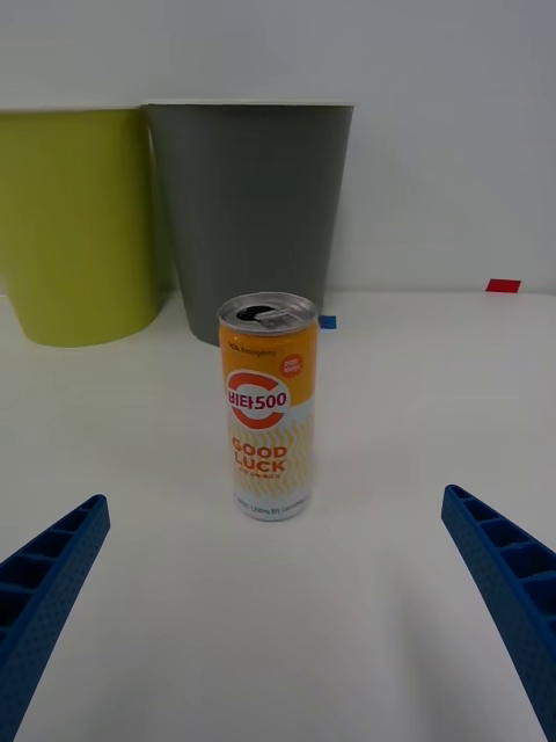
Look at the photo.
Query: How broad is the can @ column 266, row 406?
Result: approximately 46 mm
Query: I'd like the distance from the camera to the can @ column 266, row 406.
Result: approximately 237 mm
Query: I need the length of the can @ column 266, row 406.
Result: approximately 138 mm
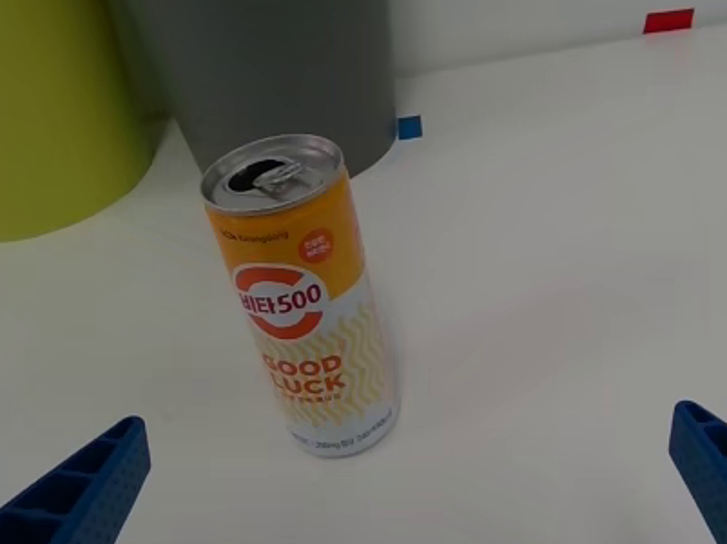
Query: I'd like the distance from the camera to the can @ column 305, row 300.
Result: approximately 256 mm
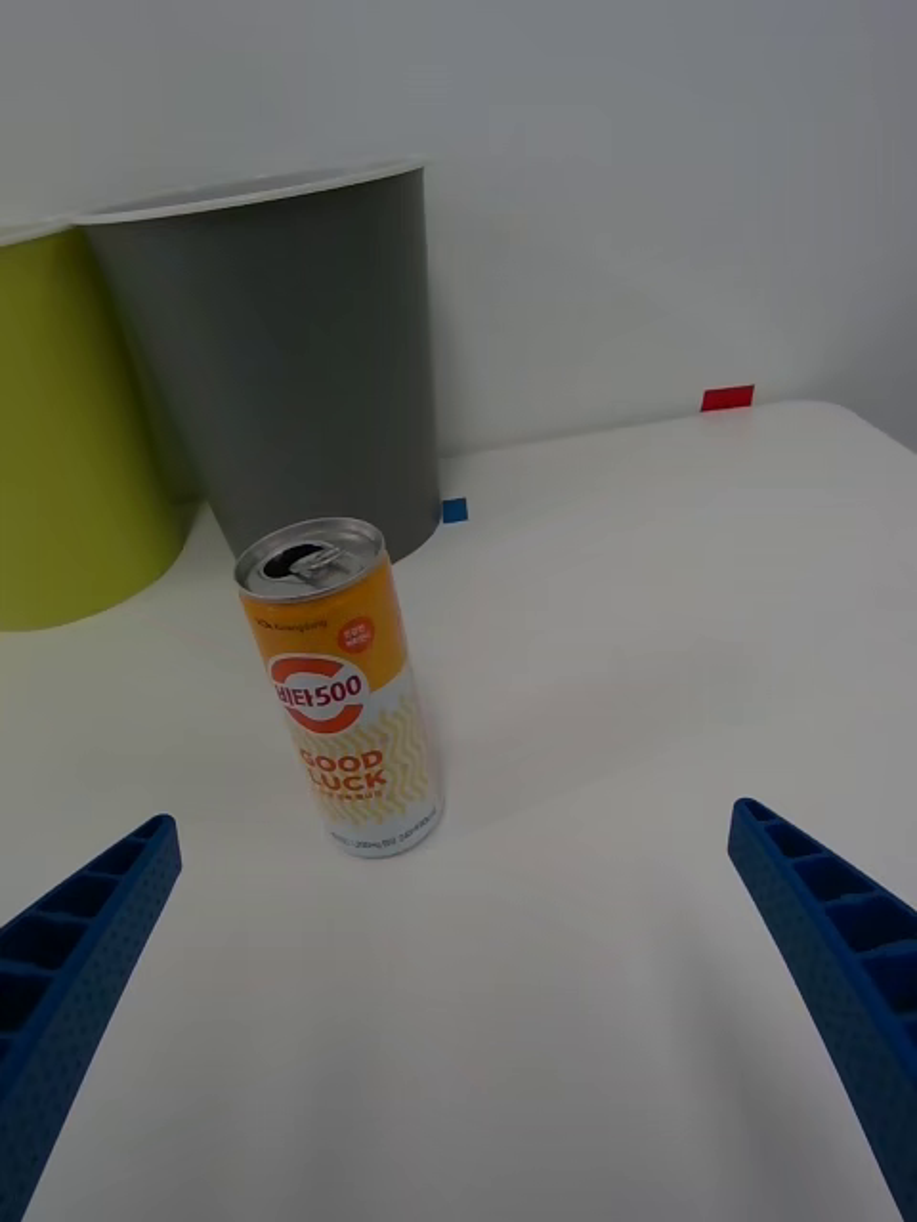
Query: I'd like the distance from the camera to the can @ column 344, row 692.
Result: approximately 256 mm
